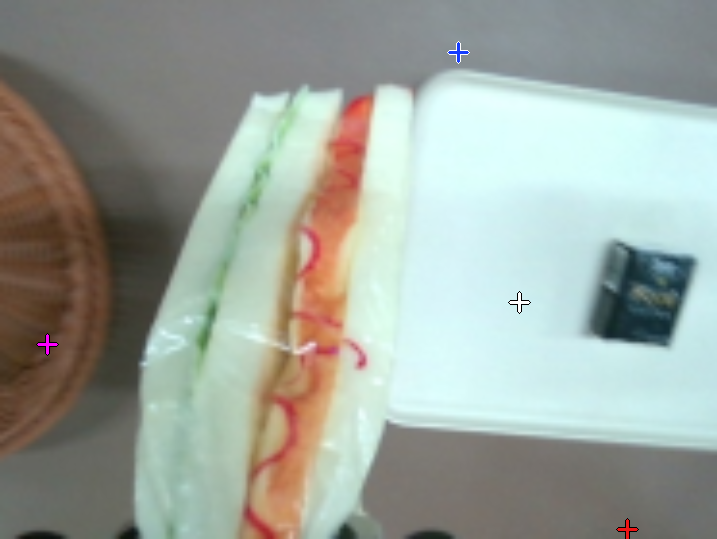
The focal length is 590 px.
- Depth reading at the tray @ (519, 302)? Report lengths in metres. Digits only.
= 0.452
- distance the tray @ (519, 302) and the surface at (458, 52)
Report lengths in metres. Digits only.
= 0.186
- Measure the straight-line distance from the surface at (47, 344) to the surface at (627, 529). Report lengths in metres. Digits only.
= 0.504
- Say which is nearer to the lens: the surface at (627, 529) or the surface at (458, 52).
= surface at (458, 52)
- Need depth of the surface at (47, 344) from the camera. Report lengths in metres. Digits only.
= 0.412
